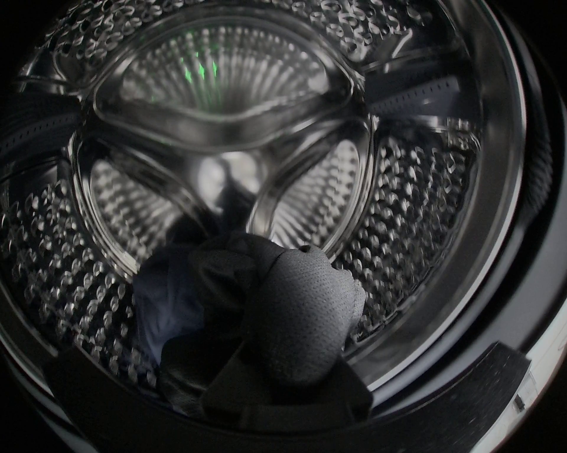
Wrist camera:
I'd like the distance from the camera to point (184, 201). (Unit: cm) 17.0
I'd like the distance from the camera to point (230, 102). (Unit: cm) 14.1
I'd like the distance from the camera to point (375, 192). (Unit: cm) 26.6
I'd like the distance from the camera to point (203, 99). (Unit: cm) 13.2
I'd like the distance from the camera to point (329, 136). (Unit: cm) 20.7
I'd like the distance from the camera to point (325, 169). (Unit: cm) 24.0
